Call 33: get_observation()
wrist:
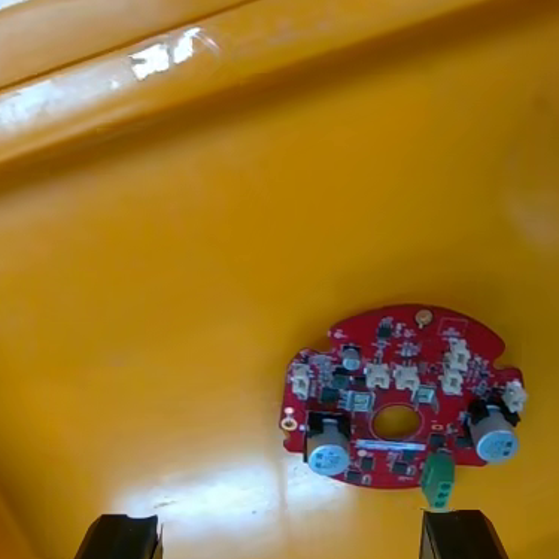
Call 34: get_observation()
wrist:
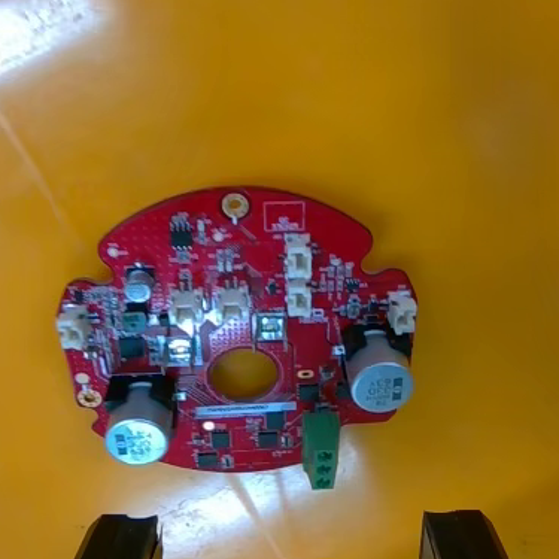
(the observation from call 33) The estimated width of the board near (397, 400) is 88 mm.
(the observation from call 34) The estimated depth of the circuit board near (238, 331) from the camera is 151 mm.
